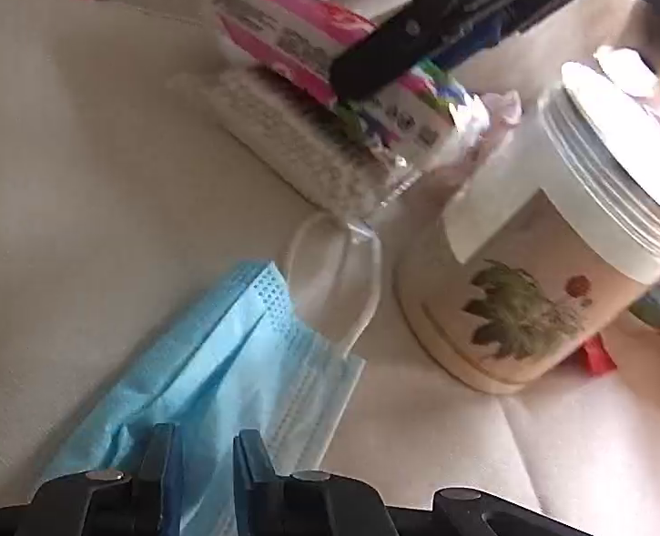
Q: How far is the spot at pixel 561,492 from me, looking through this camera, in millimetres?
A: It's roughly 242 mm from the lens.
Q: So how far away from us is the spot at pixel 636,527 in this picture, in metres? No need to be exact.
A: Its depth is about 0.26 m.
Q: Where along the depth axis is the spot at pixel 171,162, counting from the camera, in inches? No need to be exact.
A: Approximately 9 in.
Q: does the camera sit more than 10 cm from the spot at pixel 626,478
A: yes
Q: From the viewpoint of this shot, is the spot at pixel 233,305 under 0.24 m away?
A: yes
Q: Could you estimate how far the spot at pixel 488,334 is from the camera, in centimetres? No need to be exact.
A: 23 cm from the camera.
